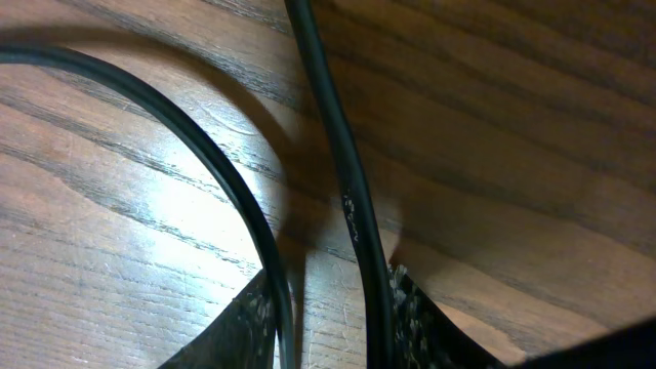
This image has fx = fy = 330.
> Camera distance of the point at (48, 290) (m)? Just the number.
0.102
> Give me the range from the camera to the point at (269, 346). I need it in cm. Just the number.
9.0
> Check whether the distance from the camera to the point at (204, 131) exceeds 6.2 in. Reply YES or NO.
NO.
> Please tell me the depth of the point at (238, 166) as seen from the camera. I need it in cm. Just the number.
8.3
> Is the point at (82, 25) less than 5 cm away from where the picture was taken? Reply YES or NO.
NO.
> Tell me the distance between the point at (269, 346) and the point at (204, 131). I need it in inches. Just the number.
2.3
